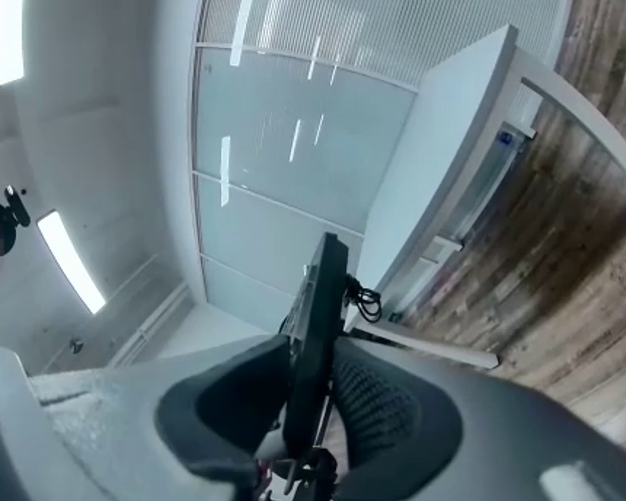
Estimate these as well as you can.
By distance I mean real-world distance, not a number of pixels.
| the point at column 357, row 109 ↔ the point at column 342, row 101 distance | 0.11 meters. |
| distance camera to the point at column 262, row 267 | 2.37 meters. |
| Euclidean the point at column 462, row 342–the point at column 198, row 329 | 3.37 meters. |
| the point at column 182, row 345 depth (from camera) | 2.91 meters. |
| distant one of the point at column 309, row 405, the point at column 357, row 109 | The point at column 357, row 109. |
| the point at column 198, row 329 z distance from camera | 3.12 meters. |
